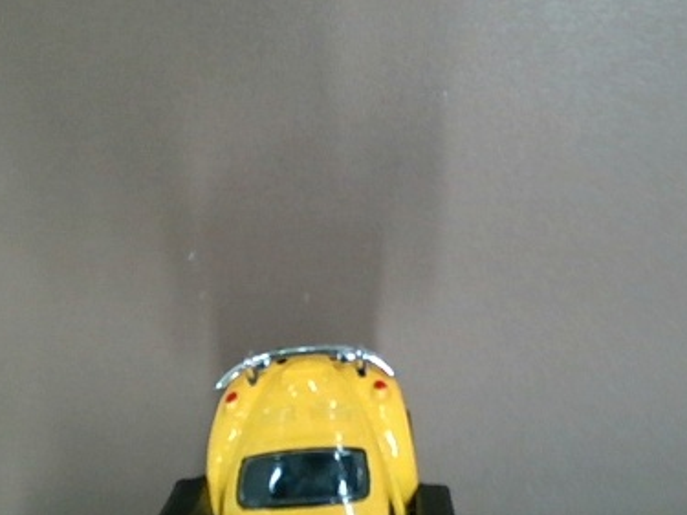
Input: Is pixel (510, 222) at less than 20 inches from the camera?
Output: yes
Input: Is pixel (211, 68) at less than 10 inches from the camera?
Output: yes
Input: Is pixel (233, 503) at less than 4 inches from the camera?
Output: no
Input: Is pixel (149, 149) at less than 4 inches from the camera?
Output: no
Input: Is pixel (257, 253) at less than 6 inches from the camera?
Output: no
